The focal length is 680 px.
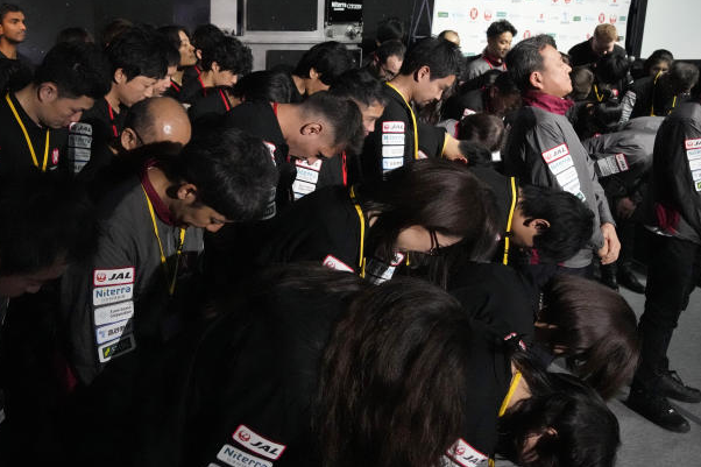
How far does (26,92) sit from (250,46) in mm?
2396

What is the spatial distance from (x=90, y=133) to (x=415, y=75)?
1.48 m

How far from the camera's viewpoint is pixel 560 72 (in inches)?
108

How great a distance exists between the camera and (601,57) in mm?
5918

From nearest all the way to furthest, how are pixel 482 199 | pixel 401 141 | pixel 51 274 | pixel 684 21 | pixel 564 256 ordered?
pixel 51 274 → pixel 482 199 → pixel 564 256 → pixel 401 141 → pixel 684 21

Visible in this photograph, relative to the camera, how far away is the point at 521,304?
190 cm

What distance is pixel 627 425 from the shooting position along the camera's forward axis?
301cm

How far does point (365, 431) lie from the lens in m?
1.03

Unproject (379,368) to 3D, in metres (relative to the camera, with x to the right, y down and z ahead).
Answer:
(0.04, 0.19, 1.01)

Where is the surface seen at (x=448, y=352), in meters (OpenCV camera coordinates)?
(0.14, 0.17, 1.03)

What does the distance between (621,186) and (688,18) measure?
17.0 feet

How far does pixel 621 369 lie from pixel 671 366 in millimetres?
2100

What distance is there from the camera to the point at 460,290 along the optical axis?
6.24 feet

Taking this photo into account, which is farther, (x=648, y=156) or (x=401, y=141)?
(x=648, y=156)

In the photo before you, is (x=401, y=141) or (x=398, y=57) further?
(x=398, y=57)

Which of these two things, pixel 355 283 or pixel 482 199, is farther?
pixel 482 199

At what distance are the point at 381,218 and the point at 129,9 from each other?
4854 mm

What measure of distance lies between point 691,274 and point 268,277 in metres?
2.34

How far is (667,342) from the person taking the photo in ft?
9.89

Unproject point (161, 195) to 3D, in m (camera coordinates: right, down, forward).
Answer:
(-0.48, -0.10, 1.71)

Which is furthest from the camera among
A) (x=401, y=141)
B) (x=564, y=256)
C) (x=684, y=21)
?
(x=684, y=21)

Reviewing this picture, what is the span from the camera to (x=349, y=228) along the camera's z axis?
187cm

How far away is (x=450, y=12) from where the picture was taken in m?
6.89
